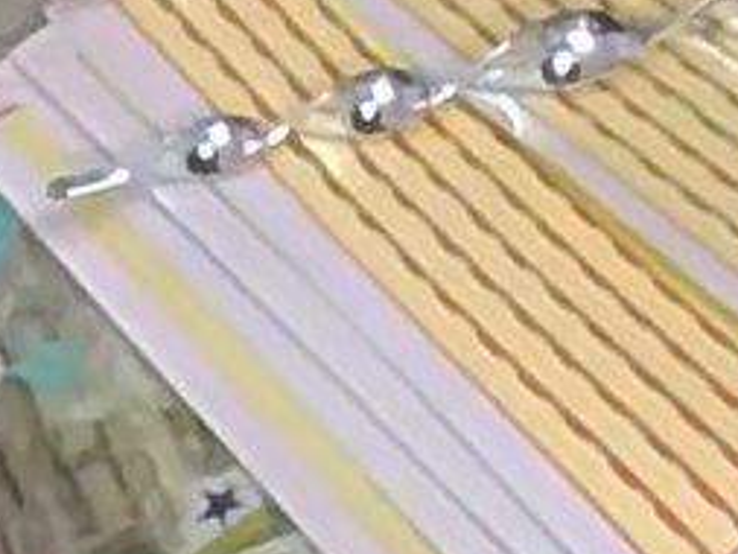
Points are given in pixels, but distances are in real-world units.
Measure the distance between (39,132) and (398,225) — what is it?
0.276ft

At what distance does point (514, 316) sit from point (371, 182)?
0.147 feet

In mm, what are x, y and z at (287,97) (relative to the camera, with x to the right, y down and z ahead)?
(-17, -38, 412)

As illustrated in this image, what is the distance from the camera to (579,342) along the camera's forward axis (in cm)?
37.6

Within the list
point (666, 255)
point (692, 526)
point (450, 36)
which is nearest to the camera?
point (692, 526)

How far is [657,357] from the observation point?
373mm

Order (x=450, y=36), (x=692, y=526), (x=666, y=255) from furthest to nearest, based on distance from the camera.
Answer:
(x=450, y=36) > (x=666, y=255) > (x=692, y=526)

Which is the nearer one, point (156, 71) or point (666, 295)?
point (666, 295)

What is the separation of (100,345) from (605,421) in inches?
4.07

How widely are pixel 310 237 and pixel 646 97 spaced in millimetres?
80

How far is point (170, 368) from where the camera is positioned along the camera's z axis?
1.273 feet

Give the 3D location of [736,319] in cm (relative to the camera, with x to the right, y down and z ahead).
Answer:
(7.3, 0.9, 37.5)

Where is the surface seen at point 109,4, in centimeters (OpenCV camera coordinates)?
(-5.7, -6.1, 43.2)

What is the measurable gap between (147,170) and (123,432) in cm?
5.7

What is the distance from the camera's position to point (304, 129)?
1.323 ft

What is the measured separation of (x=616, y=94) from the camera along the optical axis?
0.41 metres

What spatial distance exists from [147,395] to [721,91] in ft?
0.46

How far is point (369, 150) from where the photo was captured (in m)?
0.40

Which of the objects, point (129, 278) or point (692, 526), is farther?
point (129, 278)

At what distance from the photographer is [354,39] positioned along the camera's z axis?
42.6cm

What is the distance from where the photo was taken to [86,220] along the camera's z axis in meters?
0.41

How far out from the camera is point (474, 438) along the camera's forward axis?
0.37 meters

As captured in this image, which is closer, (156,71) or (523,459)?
(523,459)
